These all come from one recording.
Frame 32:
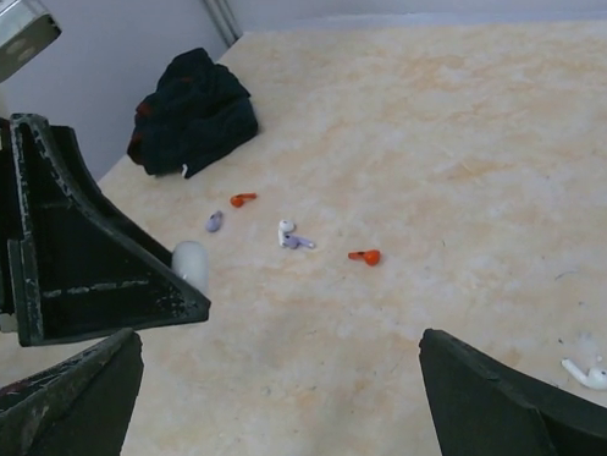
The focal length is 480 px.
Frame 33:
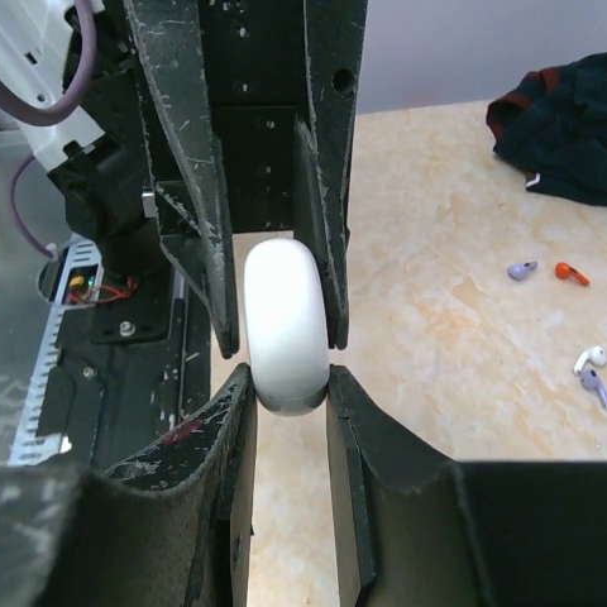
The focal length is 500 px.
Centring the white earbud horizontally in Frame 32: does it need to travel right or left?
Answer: left
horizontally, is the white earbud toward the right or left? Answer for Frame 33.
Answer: right
